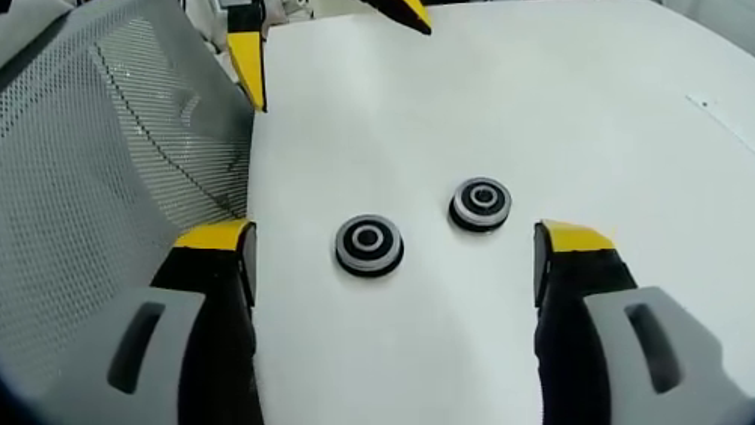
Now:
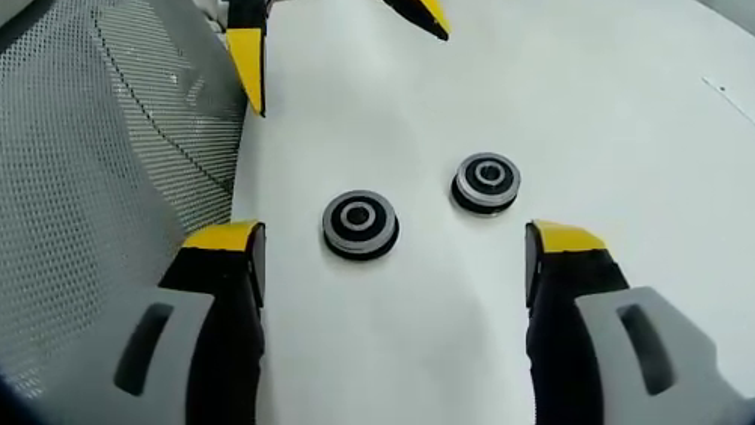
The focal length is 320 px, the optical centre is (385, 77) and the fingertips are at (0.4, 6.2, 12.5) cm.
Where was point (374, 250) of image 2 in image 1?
[382, 268]
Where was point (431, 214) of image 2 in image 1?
[431, 234]
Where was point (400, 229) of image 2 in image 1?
[404, 249]
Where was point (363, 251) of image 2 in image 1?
[372, 268]
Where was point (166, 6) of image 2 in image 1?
[166, 32]
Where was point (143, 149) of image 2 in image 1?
[147, 171]
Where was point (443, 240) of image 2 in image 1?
[443, 257]
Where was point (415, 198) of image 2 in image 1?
[416, 220]
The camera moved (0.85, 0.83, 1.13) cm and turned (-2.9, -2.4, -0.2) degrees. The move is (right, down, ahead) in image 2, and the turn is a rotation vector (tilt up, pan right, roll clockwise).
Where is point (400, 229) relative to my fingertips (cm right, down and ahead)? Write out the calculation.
Match in image 1: (404, 249)
Lens distortion: too large to triangulate
Depth ≈ 18.0 cm
Right of the camera ≈ 0.9 cm
Down from the camera ≈ 9.3 cm
From the fingertips = (right, down, depth) - fingertips = (0.9, 9.3, 18.0) - (0.4, 6.2, 12.5) = (0.5, 3.1, 5.5) cm
Would the fingertips close on that exact spot? no
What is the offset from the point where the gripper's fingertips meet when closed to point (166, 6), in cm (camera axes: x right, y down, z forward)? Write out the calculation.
Match in image 1: (166, 32)
Lens distortion: too large to triangulate
Depth ≈ 24.1 cm
Right of the camera ≈ -20.4 cm
Down from the camera ≈ -6.6 cm
From the fingertips = (right, down, depth) - fingertips = (-20.4, -6.6, 24.1) - (0.4, 6.2, 12.5) = (-20.8, -12.8, 11.6) cm
Would the fingertips close on that exact spot? no
